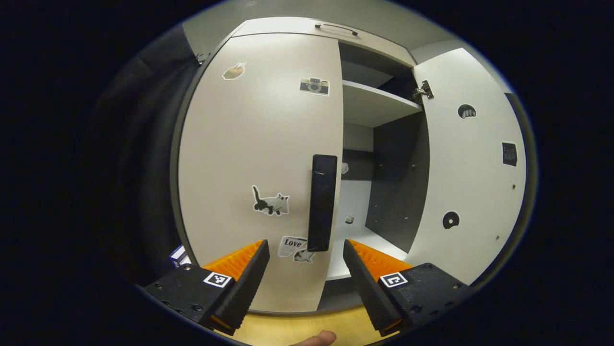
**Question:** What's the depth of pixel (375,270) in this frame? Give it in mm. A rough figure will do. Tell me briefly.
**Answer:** From the lens, pixel (375,270) is about 81 millimetres away.

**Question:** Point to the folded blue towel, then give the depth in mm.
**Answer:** I don't see the folded blue towel anywhere in the frame.

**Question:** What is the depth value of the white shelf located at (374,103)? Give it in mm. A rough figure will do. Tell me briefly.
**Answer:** Measured from the camera, the white shelf located at (374,103) is 312 millimetres away.

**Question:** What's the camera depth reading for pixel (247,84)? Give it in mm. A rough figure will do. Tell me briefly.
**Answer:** In camera coordinates, pixel (247,84) has a depth of 182 millimetres.

